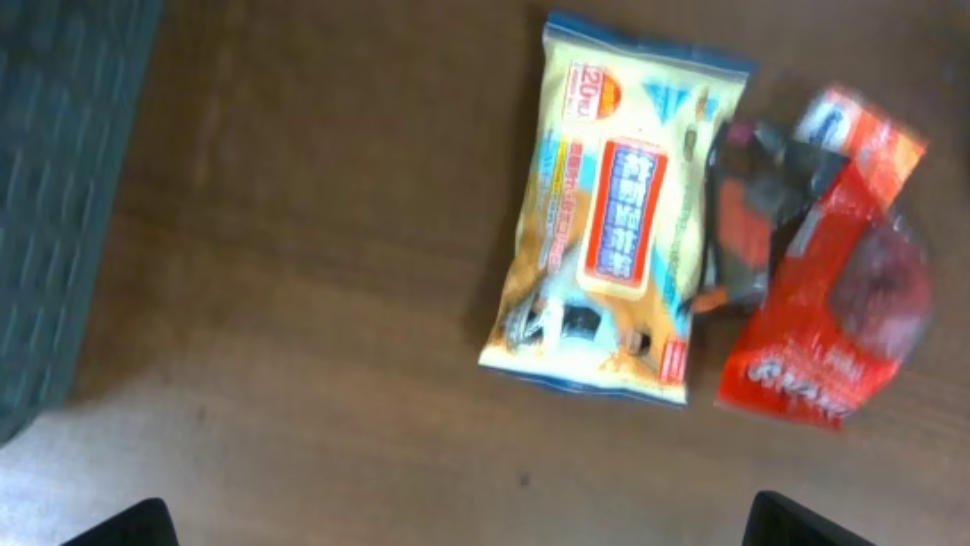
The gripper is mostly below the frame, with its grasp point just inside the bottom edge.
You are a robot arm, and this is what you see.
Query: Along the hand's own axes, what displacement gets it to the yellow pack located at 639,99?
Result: 10.7 cm to the right, then 3.9 cm up, then 31.0 cm forward
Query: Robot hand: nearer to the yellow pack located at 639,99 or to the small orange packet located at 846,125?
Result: The yellow pack
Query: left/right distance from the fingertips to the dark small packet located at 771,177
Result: 19.1 cm to the right
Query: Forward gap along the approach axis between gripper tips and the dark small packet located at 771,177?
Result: 29.4 cm
